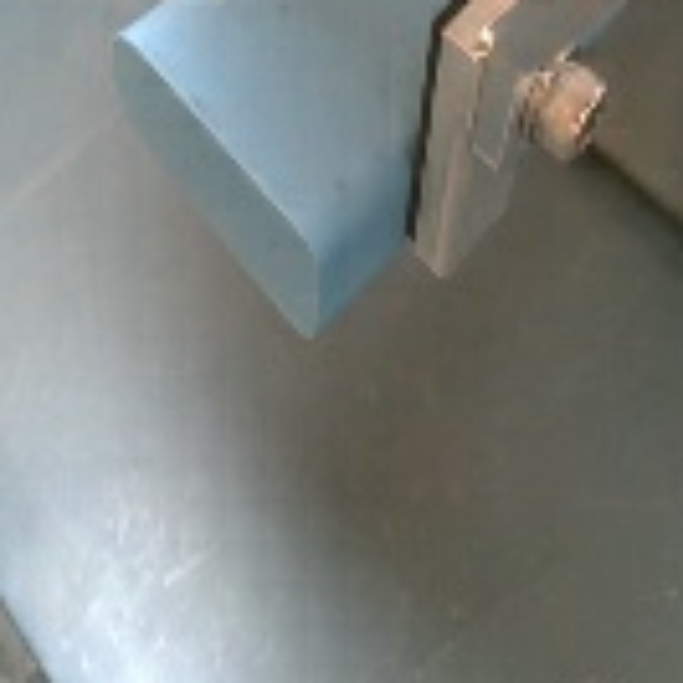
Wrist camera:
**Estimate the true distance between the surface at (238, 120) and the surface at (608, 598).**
15.1 cm

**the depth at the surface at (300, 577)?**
21.8 cm

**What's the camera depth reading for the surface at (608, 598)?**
22.1 cm

